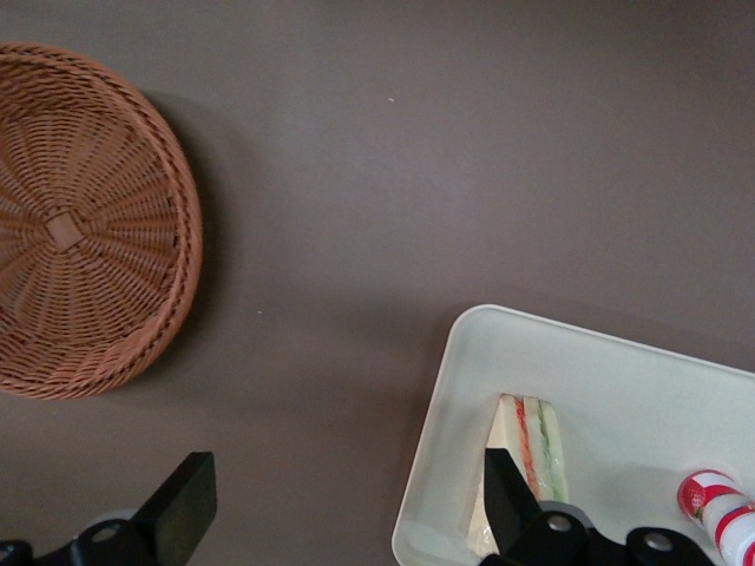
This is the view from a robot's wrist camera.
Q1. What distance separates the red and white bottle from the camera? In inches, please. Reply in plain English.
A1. 14.5 inches or so.

